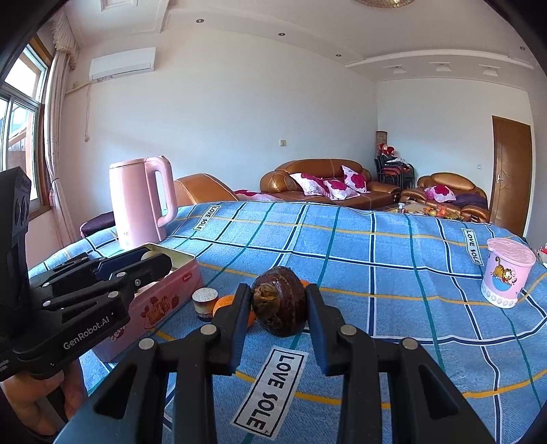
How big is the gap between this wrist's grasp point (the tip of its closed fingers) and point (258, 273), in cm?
19.6

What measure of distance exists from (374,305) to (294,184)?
2304 mm

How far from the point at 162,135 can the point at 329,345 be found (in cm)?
248.5

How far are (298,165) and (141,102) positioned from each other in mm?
2155

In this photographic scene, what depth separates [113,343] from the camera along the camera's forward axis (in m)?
0.155

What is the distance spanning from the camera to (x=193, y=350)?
0.208 ft

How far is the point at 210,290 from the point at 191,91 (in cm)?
254.2

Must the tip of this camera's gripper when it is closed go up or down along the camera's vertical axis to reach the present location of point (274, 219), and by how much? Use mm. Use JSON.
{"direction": "up", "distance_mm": 70}

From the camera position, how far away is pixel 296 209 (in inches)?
18.31

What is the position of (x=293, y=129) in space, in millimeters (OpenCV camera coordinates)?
(252, -1509, 2738)

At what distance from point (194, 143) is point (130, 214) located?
206.2cm

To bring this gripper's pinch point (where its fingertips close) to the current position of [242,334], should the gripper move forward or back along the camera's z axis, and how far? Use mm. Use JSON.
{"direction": "back", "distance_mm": 42}

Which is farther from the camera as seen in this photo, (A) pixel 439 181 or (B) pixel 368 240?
(A) pixel 439 181

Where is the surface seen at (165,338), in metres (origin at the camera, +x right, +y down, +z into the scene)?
(-0.124, 0.117, 0.192)

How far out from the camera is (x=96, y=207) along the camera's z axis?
65.00 inches

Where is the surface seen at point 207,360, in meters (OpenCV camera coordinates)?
(-0.025, 0.045, 0.063)

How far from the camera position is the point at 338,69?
279.5 centimetres

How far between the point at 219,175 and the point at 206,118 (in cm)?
72.8

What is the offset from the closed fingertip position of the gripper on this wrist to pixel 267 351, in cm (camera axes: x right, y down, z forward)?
(-1.0, 7.8, 5.6)

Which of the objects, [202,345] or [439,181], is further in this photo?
[439,181]

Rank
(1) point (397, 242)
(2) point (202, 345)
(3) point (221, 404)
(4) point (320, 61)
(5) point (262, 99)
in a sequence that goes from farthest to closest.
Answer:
(4) point (320, 61) > (5) point (262, 99) > (1) point (397, 242) > (3) point (221, 404) > (2) point (202, 345)

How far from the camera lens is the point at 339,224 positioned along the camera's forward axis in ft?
1.325

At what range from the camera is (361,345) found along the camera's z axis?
2.55 inches

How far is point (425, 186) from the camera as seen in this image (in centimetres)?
285.1

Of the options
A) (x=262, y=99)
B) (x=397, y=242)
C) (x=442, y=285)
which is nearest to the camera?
(x=442, y=285)

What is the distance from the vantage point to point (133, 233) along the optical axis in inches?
16.30
